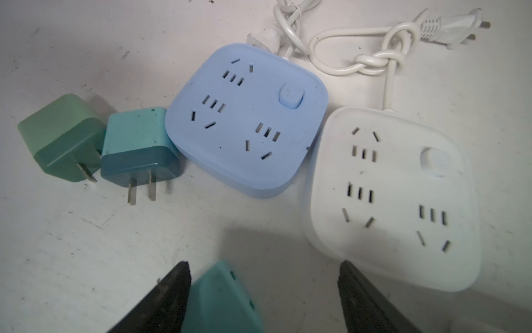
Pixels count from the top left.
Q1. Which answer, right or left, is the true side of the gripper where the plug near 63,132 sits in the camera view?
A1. left

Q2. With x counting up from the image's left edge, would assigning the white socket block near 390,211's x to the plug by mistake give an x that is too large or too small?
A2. too large

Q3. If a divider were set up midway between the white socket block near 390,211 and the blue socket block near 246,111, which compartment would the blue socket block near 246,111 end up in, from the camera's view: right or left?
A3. left

